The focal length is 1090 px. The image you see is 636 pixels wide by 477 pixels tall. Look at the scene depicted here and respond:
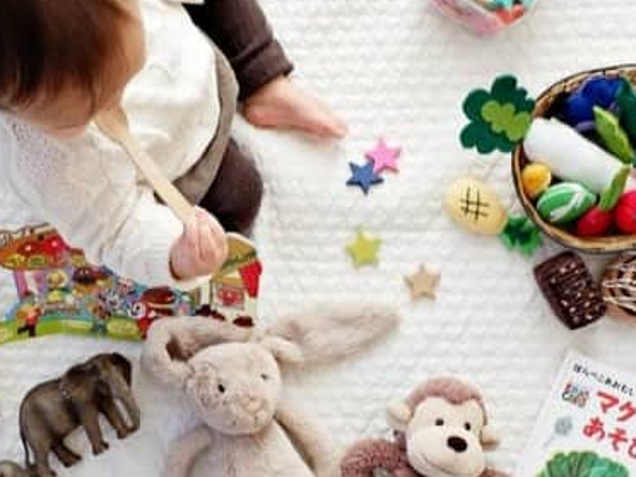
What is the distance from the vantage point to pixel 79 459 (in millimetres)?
1024

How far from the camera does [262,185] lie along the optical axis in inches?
41.4

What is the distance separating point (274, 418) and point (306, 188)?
0.73 ft

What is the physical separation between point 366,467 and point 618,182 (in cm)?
34

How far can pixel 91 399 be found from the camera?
100 cm

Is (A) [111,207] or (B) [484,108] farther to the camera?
(B) [484,108]

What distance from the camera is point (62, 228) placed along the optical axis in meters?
0.84

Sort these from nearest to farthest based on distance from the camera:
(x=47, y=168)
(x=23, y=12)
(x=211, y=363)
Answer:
(x=23, y=12)
(x=47, y=168)
(x=211, y=363)

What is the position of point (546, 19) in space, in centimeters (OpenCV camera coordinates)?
(23, -22, 110)

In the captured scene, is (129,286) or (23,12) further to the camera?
(129,286)

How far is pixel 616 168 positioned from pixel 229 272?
1.19 ft

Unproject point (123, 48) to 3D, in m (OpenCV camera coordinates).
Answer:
(-0.12, -0.12, 0.67)

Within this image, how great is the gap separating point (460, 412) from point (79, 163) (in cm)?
43

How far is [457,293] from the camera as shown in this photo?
1.06 metres

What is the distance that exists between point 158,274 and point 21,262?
19 cm

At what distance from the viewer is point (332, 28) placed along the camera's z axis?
43.1 inches

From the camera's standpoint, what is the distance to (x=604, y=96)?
1.03m

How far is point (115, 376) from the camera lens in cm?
100

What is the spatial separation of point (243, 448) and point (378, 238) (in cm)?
24

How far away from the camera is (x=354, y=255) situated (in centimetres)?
106

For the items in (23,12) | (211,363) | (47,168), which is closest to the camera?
(23,12)

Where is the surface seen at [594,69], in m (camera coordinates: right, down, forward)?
(0.27, -0.16, 1.07)
